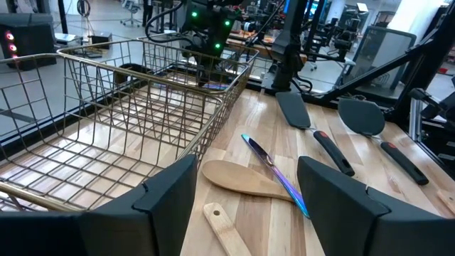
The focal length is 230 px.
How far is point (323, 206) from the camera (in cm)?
8.4
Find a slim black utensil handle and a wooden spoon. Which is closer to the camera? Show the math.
Slim black utensil handle: pixel (389, 148), depth ~ 51.2 cm
Wooden spoon: pixel (229, 175), depth ~ 35.9 cm
Depths: 35.9 < 51.2
Closer to the camera: wooden spoon
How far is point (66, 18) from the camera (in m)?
3.486
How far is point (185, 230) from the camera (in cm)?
8.6
